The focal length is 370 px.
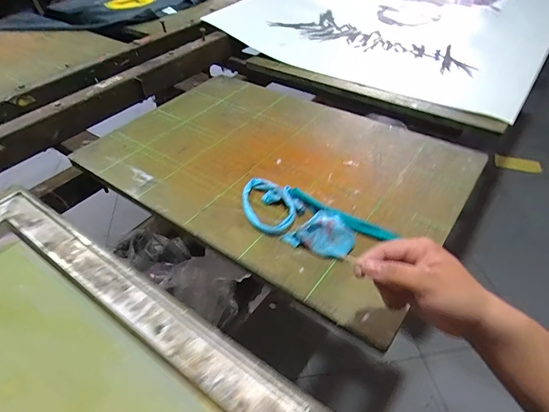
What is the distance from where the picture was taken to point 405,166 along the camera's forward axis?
577 mm

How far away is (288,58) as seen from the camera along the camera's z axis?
3.723 feet

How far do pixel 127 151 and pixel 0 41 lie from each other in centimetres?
81.2

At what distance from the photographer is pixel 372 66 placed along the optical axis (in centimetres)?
95.2

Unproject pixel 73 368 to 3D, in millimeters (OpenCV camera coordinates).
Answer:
(-201, 162, 365)

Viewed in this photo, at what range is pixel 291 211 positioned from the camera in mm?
506

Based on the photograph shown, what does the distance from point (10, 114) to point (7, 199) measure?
0.327m

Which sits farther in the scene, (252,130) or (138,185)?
(252,130)

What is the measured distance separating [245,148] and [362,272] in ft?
1.241

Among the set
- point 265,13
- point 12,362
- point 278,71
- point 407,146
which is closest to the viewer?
point 12,362

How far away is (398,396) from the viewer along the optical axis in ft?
3.878

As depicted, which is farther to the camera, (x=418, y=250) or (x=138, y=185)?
(x=138, y=185)

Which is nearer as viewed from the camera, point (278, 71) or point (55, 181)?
point (55, 181)

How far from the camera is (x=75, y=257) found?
1.386 ft

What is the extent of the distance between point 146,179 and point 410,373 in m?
1.030

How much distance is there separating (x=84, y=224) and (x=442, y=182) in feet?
3.813

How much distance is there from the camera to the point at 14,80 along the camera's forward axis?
80.0 centimetres

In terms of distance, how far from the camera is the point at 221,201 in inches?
21.45

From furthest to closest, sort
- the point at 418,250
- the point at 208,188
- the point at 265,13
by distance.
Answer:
the point at 265,13 → the point at 208,188 → the point at 418,250

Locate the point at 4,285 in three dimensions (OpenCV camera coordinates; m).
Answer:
(-0.308, 0.091, 0.417)

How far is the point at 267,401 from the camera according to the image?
0.313 meters

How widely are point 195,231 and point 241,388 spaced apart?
22.8 centimetres

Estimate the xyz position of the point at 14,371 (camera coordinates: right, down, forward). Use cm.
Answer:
(-25.7, 16.4, 36.1)
